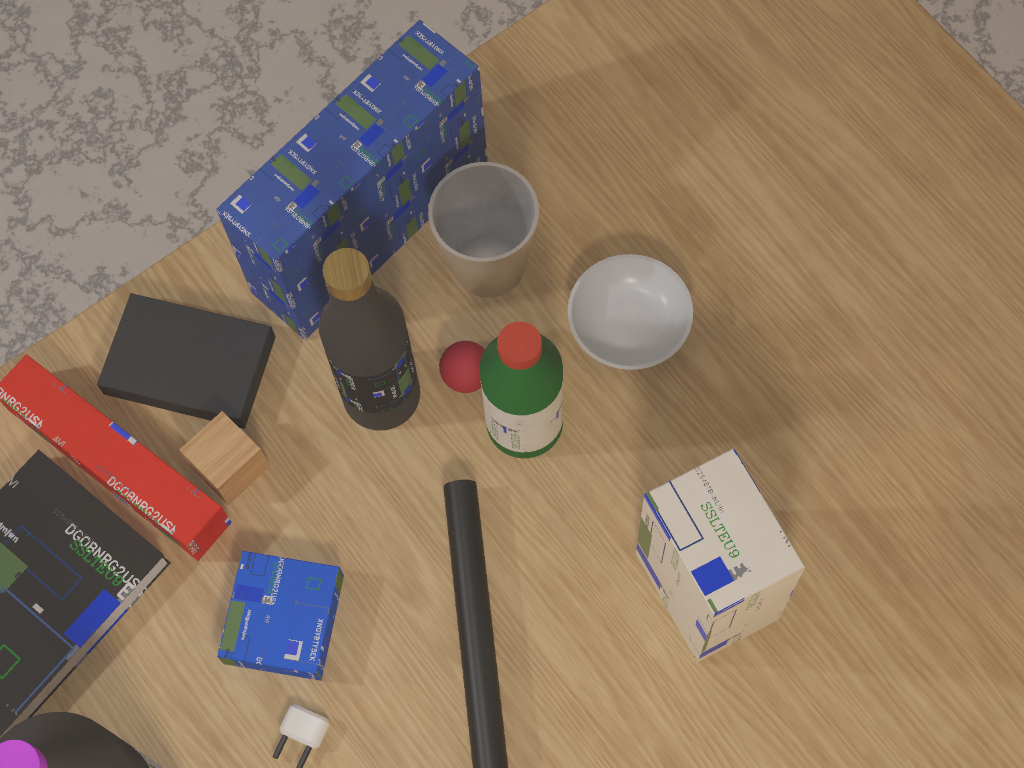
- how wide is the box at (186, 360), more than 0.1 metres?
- no
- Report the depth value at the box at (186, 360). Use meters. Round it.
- 1.3 metres
